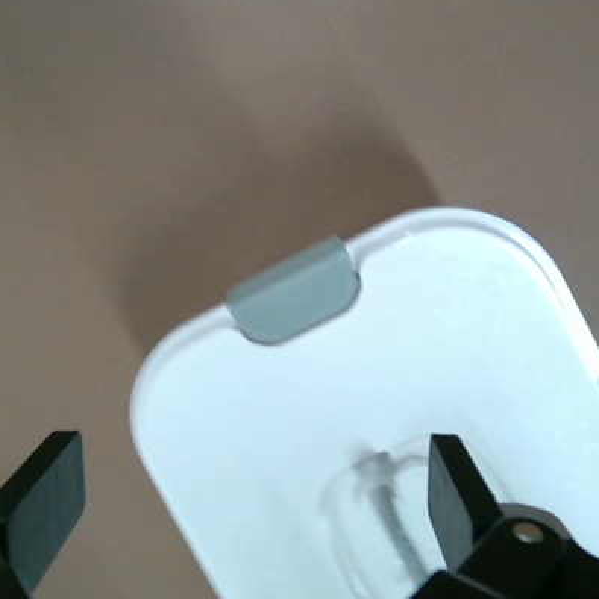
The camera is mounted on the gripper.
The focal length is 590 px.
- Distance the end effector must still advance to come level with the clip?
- about 11.9 centimetres
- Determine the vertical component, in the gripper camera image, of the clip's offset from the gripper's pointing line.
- 3.0 centimetres up
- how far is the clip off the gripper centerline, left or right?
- 0.8 centimetres to the right
